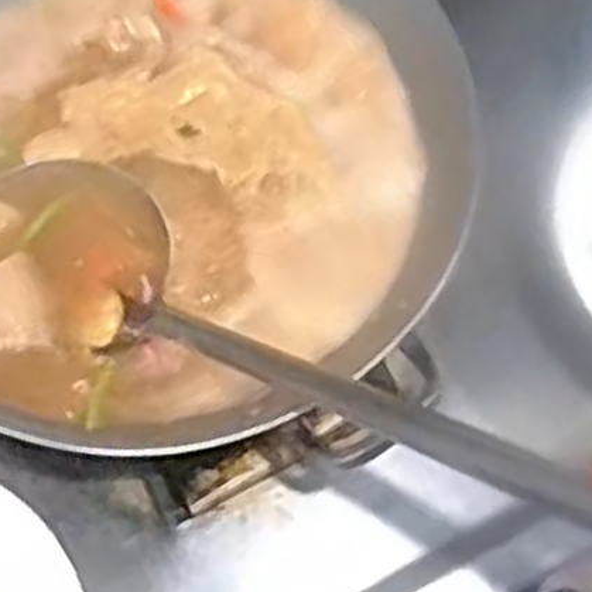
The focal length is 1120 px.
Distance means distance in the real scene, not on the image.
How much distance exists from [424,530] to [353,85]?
0.886 feet

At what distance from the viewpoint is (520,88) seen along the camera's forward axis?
2.720ft

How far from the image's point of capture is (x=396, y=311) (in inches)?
23.98

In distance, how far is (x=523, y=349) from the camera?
0.685 metres

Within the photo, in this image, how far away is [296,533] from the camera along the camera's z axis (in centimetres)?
65.4

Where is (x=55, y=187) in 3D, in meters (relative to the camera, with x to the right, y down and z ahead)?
(-0.136, -0.062, 0.639)

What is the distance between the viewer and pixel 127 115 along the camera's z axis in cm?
68.3

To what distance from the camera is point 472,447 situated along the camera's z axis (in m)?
0.479

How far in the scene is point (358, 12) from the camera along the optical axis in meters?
0.690

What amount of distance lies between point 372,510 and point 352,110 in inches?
9.41

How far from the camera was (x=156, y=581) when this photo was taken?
2.055 feet

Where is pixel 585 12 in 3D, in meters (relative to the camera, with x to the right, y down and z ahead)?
(0.216, -0.212, 0.825)

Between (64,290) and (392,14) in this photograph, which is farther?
(392,14)

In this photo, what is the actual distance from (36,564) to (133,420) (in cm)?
8.6

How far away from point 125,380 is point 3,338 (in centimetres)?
6.8

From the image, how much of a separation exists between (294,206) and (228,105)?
7.9 cm

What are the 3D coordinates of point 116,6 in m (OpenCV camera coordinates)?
(-0.113, -0.183, 0.709)

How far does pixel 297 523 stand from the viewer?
65.5 cm

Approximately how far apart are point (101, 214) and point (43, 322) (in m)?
0.069
